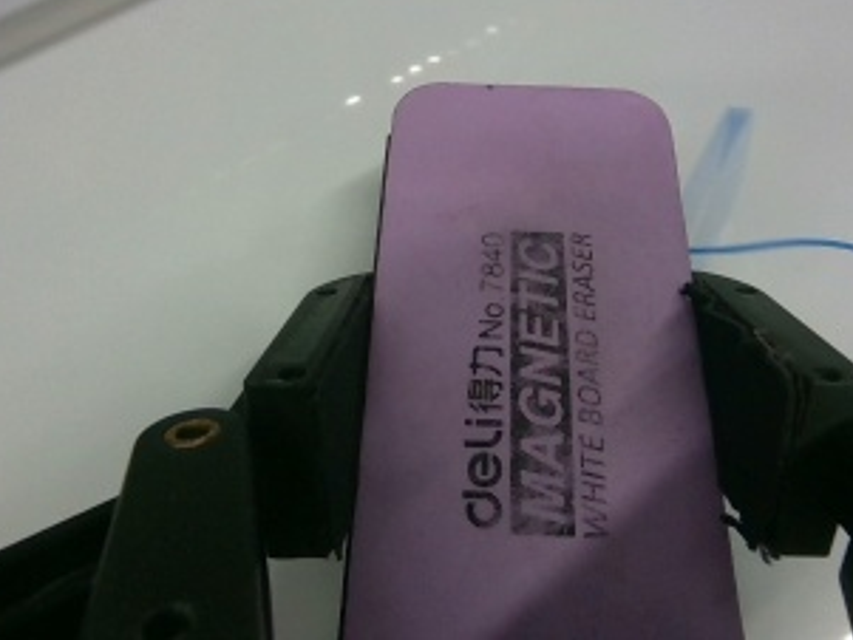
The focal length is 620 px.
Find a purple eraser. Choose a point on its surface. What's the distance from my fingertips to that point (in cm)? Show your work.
Where the fingertips would meet: pixel (522, 341), depth ≈ 11.4 cm
Purple eraser: pixel (539, 530), depth ≈ 7.4 cm
Ahead = object depth − fingertip depth = 7.4 − 11.4 = -4.0 cm
Right of the fingertips ≈ -0.1 cm
Down from the fingertips ≈ 2.0 cm
Distance = √(ahead² + right² + down²) = √((-4.0)² + (-0.1)² + 2.0²) = 4.5 cm
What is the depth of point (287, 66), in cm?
15.8
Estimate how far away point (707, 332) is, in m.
0.08
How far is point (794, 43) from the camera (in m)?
0.16
